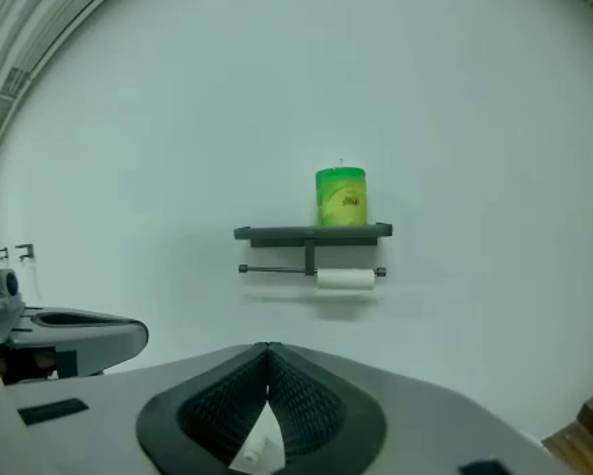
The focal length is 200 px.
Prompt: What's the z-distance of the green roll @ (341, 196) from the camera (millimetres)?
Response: 350

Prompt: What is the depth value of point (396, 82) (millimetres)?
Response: 397

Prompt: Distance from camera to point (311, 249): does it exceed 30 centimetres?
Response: yes

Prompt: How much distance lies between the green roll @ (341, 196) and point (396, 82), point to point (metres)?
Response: 0.339

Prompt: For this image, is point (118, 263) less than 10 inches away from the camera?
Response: no

